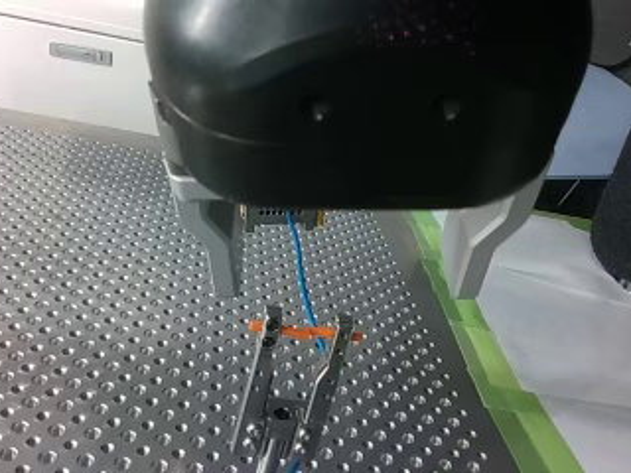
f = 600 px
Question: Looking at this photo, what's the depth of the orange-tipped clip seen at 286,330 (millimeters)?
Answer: Around 197 mm.

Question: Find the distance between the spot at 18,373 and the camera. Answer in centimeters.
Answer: 37.1 cm from the camera.

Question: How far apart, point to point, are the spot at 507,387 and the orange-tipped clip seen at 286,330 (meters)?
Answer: roughly 0.338 m

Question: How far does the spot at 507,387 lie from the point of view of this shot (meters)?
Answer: Estimated at 0.480 m.

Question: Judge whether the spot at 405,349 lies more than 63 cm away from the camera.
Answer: No

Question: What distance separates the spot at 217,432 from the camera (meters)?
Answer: 0.368 m or so.

